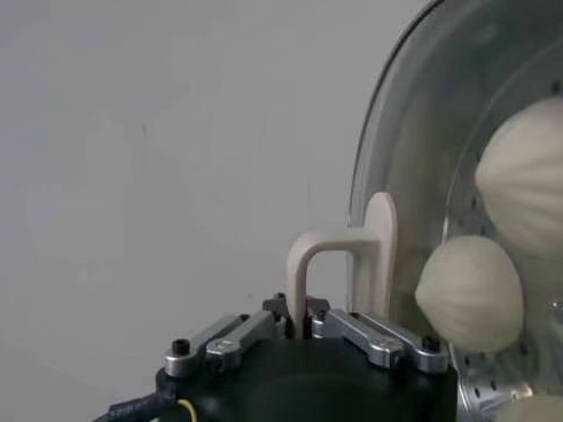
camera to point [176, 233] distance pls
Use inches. 20.2 in
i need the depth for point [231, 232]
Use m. 0.517 m
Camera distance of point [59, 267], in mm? 509 mm
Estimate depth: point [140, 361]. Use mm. 526 mm
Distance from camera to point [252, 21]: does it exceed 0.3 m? yes
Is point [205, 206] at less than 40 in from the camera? yes
